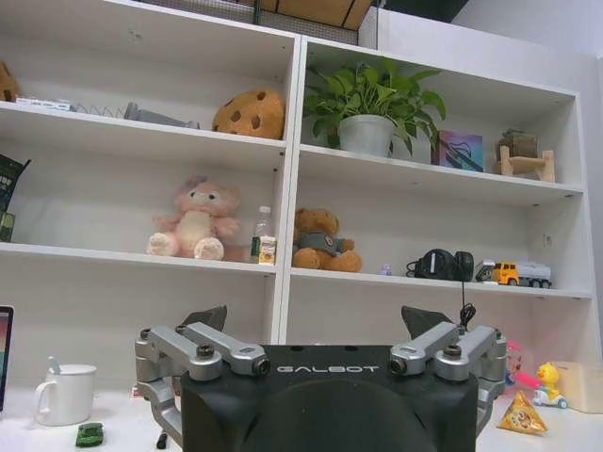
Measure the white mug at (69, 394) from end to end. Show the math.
Physical span ≈ 10.1 cm
Endpoints: (35, 393), (92, 396)
Apparent span = √((92 − 35)² + (396 − 393)²) = 57 px
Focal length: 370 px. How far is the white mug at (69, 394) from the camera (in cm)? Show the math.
Depth = focal length × physical span / apparent span = 370 × 10.1 / 57 = 65.6 cm
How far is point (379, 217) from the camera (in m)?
1.300
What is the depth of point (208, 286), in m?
1.144
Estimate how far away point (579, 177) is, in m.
1.226
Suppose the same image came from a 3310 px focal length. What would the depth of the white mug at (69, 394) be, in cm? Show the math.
Depth = focal length × physical span / apparent span = 3310 × 10.1 / 57 = 586.5 cm
